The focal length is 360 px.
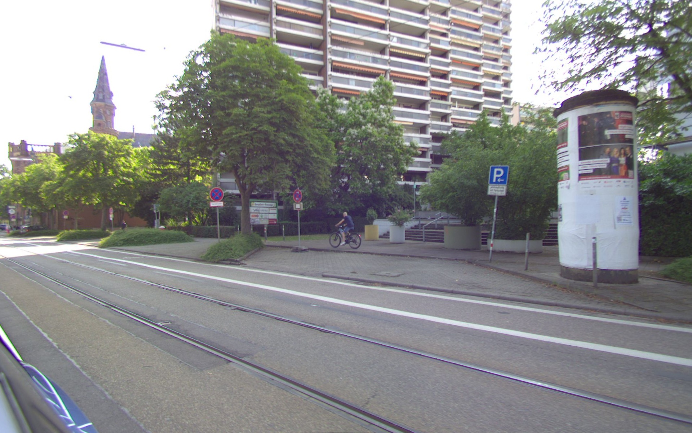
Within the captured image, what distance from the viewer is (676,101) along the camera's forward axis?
717 centimetres

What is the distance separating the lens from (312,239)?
2745 centimetres

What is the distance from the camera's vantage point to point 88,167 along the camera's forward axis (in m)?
33.1

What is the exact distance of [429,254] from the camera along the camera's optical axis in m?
14.4

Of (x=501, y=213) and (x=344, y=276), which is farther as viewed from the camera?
(x=501, y=213)

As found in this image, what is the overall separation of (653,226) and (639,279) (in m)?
1.11

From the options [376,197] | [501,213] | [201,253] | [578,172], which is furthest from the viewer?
[376,197]

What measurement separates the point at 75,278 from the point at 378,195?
24.0 meters

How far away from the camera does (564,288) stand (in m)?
7.91

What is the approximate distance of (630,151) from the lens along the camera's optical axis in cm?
769

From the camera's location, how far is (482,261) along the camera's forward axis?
40.1 ft

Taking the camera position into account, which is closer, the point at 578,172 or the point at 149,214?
the point at 578,172

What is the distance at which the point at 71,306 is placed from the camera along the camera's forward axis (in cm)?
690

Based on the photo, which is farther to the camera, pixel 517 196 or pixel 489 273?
pixel 517 196

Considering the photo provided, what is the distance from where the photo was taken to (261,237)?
59.7ft

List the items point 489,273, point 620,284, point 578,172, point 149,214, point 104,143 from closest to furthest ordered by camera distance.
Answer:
1. point 620,284
2. point 489,273
3. point 578,172
4. point 104,143
5. point 149,214

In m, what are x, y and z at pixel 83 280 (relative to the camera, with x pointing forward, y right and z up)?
(10.28, -7.35, -1.82)

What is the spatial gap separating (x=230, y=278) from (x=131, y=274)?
3.60 metres

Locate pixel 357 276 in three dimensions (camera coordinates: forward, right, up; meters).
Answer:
(10.28, 0.48, -1.69)

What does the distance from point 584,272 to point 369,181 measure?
61.8ft

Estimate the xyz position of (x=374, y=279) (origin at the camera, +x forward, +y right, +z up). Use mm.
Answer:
(9586, 910, -1652)

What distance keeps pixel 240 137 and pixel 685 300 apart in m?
14.3

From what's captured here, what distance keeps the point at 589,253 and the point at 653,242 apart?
710 cm
